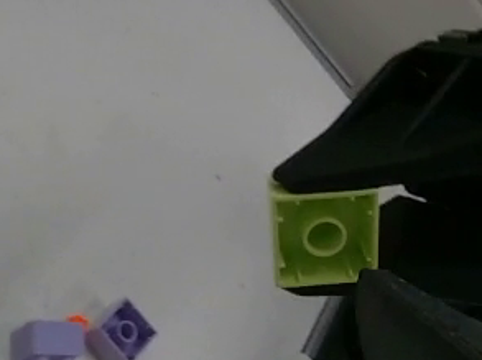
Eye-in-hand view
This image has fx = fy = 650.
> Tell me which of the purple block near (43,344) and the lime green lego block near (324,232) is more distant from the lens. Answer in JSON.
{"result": "purple block"}
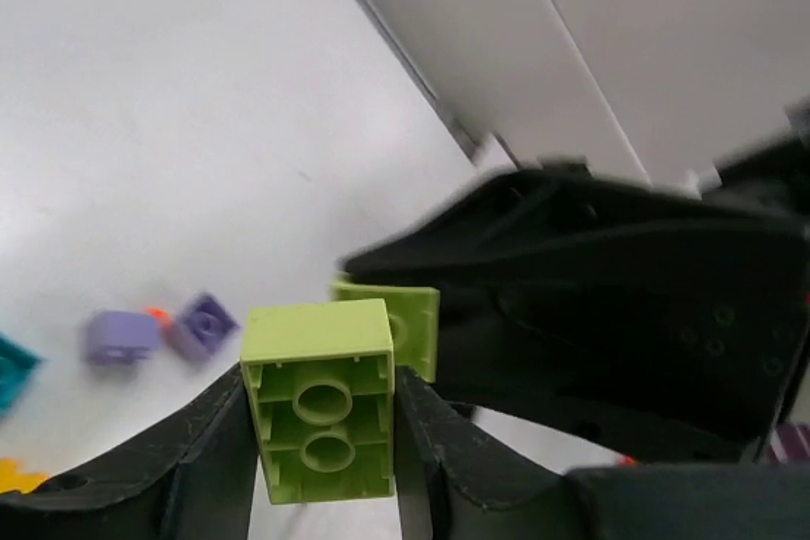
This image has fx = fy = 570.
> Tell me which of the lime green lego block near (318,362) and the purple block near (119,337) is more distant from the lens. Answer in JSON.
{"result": "purple block"}
